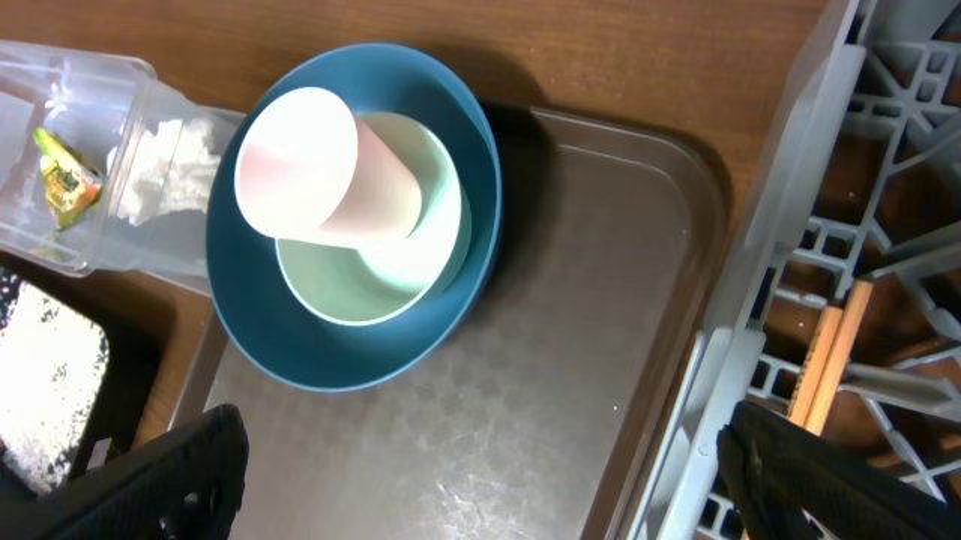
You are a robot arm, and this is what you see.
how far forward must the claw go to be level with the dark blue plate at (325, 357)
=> 17.2 centimetres
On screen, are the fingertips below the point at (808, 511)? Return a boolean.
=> false
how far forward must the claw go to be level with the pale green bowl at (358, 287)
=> 19.6 centimetres
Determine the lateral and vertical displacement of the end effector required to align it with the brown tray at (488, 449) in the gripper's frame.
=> right 0.6 centimetres, then down 13.5 centimetres
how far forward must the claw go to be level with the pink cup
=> 15.1 centimetres
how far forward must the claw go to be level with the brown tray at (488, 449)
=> 13.5 centimetres
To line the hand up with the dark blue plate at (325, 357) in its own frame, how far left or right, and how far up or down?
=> left 9.2 centimetres, then down 10.0 centimetres
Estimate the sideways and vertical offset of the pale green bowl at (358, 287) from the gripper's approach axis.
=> left 7.4 centimetres, then down 6.5 centimetres
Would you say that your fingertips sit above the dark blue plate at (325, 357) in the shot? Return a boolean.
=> false
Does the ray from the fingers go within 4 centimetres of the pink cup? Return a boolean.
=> false
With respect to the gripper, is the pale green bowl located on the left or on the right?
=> left
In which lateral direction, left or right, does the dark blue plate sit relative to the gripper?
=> left
